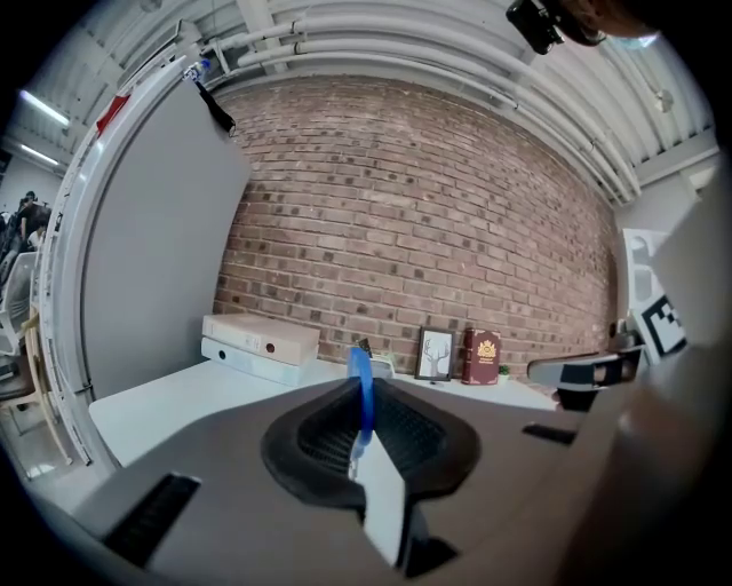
How far into the scene is the spot at pixel x=206, y=311, counting from the camera? Reply in plain English.
It's roughly 54.2 centimeters from the lens.
Tell me the distance from the viewpoint to the point at x=366, y=389. Reply in plain English.
It's roughly 10.1 centimeters from the lens.
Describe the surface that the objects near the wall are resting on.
They are resting on a white tabletop.
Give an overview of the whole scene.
A fisheye view looks past a dark gripper, with a blue and whitish item at its center, toward a white table against a brick wall. On the table are two stacked box-like binders, a framed picture of a deer-like figure with antlers, and a dark red book with a gold emblem. A grey partition stands on the left, with people and chairs beyond it, and white pipes run along the ceiling.
